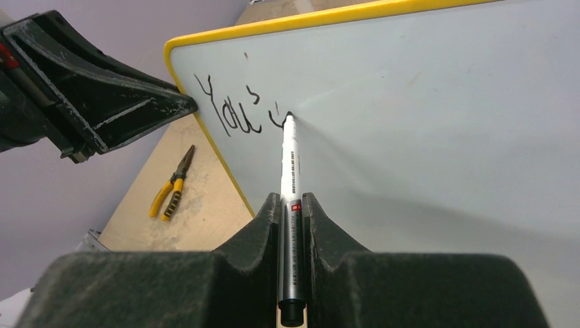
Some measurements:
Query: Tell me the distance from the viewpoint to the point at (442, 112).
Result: 14.6 cm
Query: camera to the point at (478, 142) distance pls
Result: 14.6 cm
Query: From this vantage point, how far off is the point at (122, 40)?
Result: 61.7 cm
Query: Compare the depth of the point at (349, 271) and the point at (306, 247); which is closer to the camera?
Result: The point at (349, 271)
